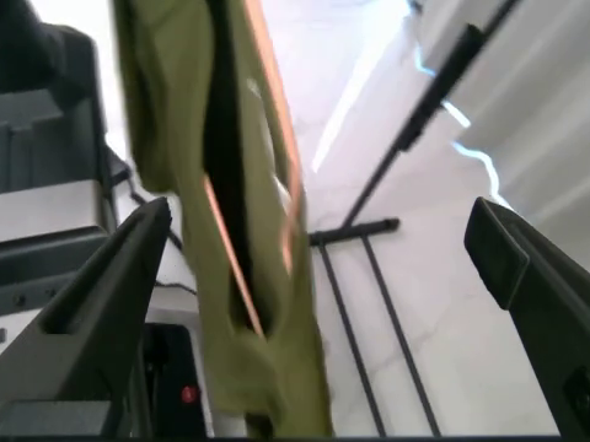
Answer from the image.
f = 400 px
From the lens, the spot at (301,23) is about 1.62 metres away.
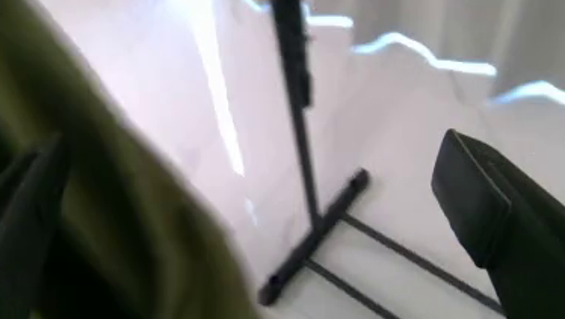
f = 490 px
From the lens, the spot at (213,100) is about 1.45 metres away.
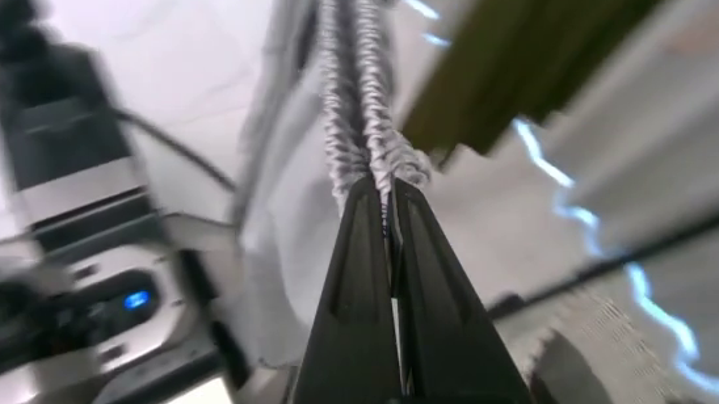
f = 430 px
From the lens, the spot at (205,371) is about 0.48 metres away.
